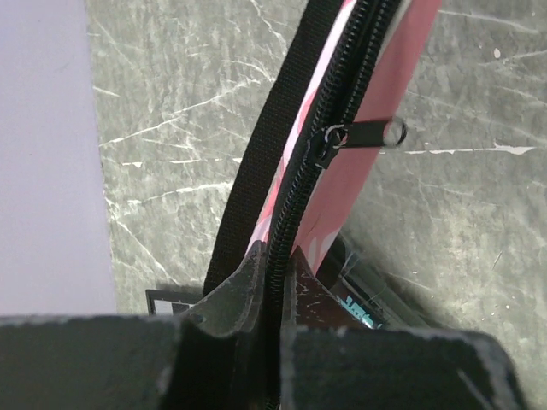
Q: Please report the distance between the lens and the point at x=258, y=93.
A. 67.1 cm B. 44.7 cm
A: B
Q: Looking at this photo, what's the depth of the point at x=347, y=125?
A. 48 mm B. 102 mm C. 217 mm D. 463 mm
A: B
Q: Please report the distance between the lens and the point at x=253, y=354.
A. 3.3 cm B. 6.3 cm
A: B
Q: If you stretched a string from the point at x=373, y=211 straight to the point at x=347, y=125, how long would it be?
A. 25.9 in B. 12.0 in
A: B
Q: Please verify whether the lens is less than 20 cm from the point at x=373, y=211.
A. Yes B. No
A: B
